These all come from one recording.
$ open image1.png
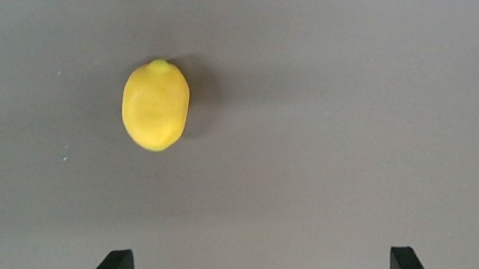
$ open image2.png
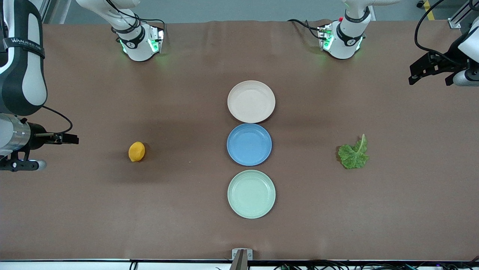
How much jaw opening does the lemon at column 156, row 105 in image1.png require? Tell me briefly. roughly 63 millimetres
